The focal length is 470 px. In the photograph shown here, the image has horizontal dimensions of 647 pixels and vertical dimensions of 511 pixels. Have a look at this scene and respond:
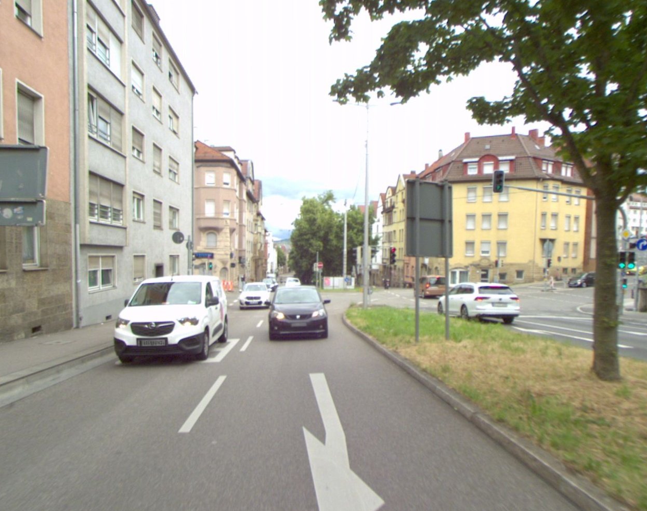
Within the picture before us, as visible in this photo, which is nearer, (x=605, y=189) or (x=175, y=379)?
(x=605, y=189)

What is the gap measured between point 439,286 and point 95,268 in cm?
2489

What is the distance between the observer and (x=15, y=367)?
8.45 metres

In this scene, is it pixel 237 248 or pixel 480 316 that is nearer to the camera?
pixel 480 316

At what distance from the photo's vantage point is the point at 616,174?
239 inches

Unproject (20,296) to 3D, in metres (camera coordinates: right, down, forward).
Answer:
(-7.40, 1.02, 11.13)

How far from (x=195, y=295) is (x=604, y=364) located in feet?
27.2

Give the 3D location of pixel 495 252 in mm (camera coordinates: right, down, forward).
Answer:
(19923, -205, 56610)

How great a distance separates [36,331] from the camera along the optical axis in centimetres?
1202

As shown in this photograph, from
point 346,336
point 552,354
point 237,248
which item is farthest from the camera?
point 237,248

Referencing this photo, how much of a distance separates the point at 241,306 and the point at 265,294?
13.2 feet

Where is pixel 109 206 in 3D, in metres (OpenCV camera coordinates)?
(-7.67, -1.70, 16.63)

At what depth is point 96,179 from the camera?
51.6ft

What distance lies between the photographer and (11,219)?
8.70 meters

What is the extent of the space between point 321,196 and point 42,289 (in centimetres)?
5752

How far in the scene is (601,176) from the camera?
5780 millimetres

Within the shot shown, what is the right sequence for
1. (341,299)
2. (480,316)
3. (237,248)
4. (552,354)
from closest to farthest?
(552,354), (480,316), (341,299), (237,248)

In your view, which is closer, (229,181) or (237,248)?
(229,181)

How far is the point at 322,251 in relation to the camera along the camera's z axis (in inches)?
2397

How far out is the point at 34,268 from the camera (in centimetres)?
1223

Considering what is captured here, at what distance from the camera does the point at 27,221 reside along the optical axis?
28.4ft

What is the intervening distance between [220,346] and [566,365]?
8069 millimetres

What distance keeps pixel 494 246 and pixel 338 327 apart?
44.4 meters
